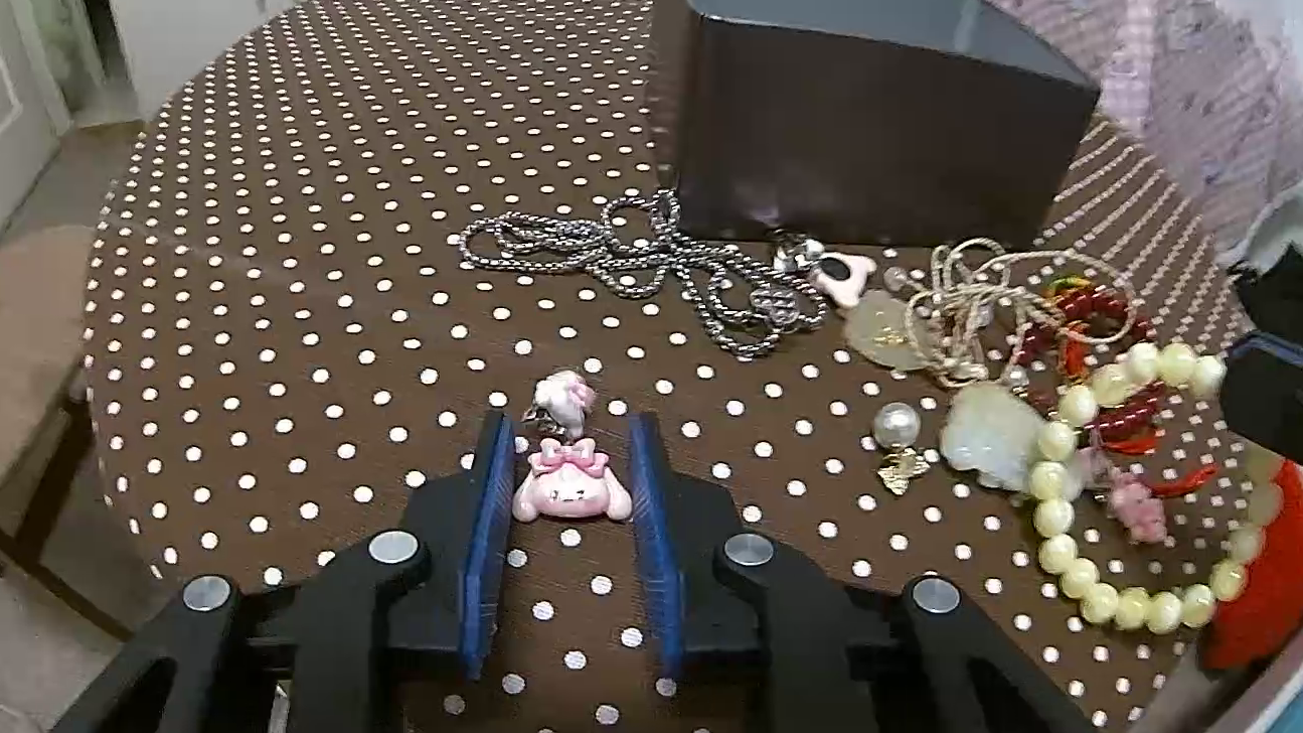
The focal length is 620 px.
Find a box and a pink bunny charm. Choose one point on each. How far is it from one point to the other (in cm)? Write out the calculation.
Box: at (828, 99), depth ≈ 14.6 cm
Pink bunny charm: at (571, 480), depth ≈ 11.5 cm
Offset in the image plane ≈ 10.8 cm
Depth offset = 14.6 − 11.5 = 3.1 cm
Straight-line distance = √(offset in the image plane² + depth offset²) = √(10.8² + 3.1²) = 11.2 cm
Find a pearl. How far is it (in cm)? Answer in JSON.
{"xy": [1051, 517], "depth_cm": 10.2}
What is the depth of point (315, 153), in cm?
20.8
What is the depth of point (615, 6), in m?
0.327
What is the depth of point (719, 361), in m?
0.145
